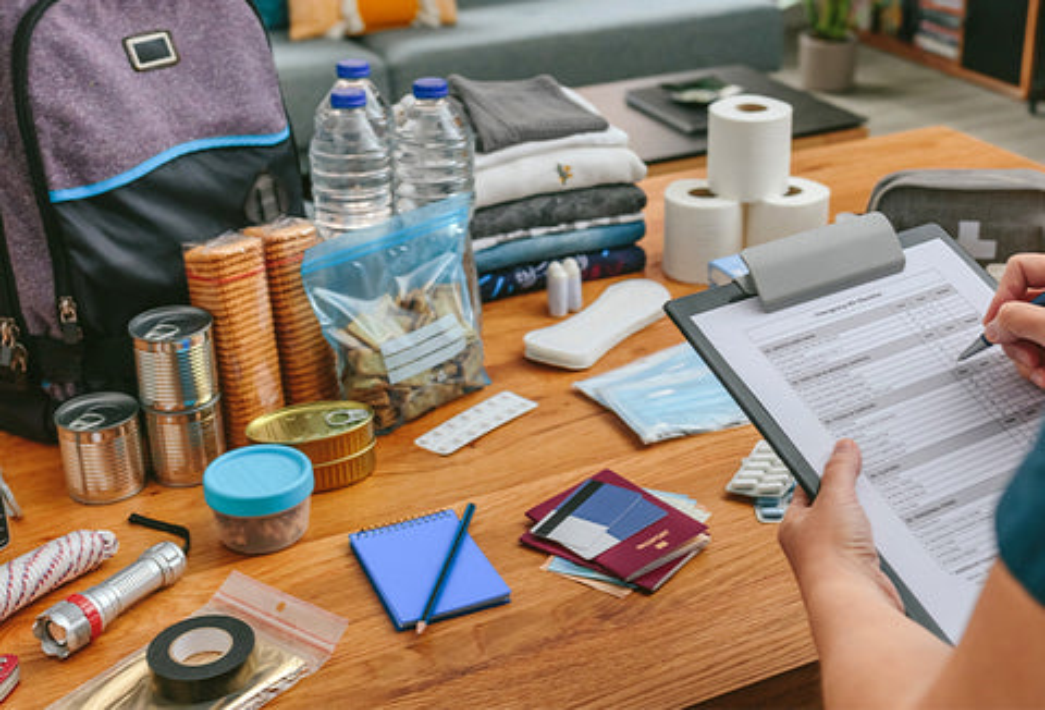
Q: How wide must the gripper open to fit around the plastic water bottle at pixel (434, 157)?
A: approximately 0.3 feet
Q: Estimate the actual length of the maroon passport cover at pixel (634, 547).
A: approximately 0.5 feet
Q: Looking at this photo, is the maroon passport cover at pixel (634, 547) or the folded gray clothing at pixel (556, 210) farther from where the picture was taken?
A: the folded gray clothing
Q: Tell me the width of the transparent plastic bag at pixel (399, 312) in the real world.
A: approximately 0.6 feet
